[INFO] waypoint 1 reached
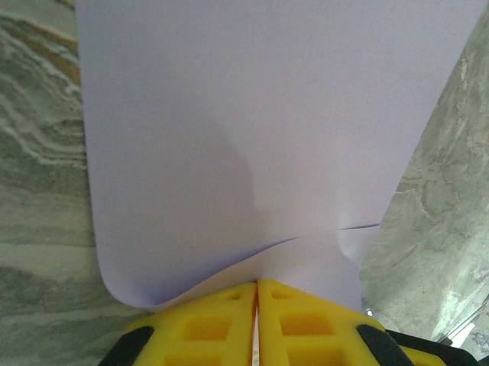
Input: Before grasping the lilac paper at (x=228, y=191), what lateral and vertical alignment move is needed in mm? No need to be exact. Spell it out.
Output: left: six millimetres, up: forty millimetres
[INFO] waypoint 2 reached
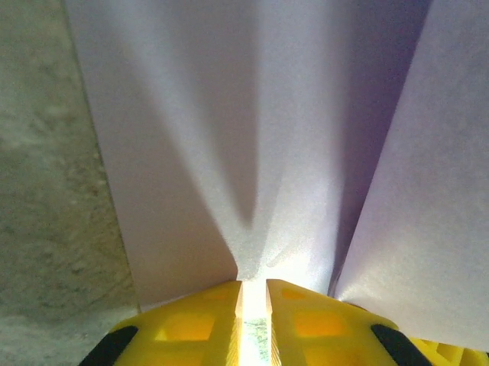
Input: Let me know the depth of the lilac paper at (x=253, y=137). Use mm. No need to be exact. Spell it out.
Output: sixty millimetres
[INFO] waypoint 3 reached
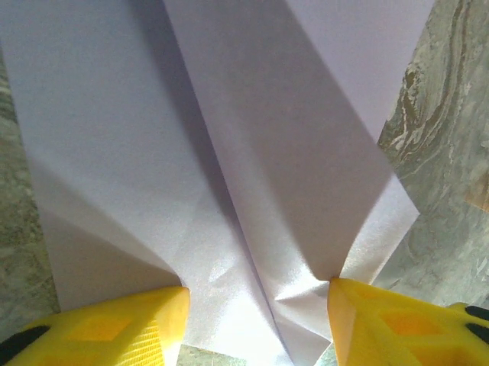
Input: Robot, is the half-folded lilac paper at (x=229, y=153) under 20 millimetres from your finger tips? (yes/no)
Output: no
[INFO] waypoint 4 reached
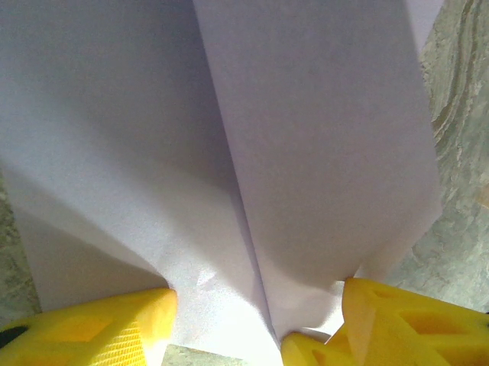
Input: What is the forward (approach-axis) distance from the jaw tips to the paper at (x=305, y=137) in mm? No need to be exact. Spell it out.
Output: nine millimetres
